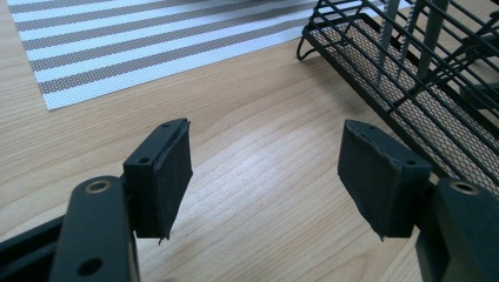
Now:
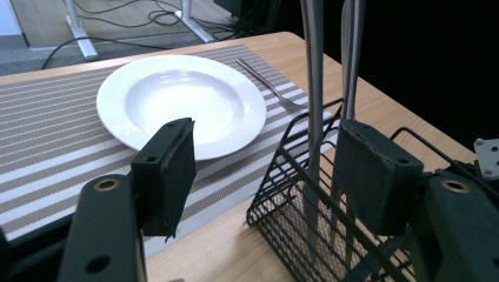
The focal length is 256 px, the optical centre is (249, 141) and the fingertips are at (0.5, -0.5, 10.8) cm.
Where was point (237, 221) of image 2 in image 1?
[285, 55]
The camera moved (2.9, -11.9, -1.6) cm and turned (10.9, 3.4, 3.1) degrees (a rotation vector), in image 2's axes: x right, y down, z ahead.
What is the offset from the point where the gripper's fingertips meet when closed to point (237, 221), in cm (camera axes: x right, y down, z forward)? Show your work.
Same point in image 1: (285, 55)
Lens distortion: small
Corrected for the turn = (285, 55) rotated by (-10.9, -3.4, -3.1) degrees = (265, 106)
Shift in y = 106 - 221 = -115 px
Pixels from centre = 106 - 141 = -35 px
Depth = (focal length * move down - pixels from centre * move ahead) / shift = (256 * (-11.9) - (-35) * (-1.6)) / (-115) = (-3046.4 - 56) / (-115) = -3102.4 / (-115) = 27.0 cm
Right of the camera = (x - centre x) * depth / focal length = (237 - 249) * 27.0 / 256 = -1.3 cm
Down from the camera = (y - centre y) * depth / focal length = (221 - 141) * 27.0 / 256 = 8.4 cm
Offset = (right, down, depth) - fingertips = (-1.3, 8.4, 27.0) - (0.5, -0.5, 10.8) = (-1.8, 8.9, 16.2) cm
Between the fingers? no
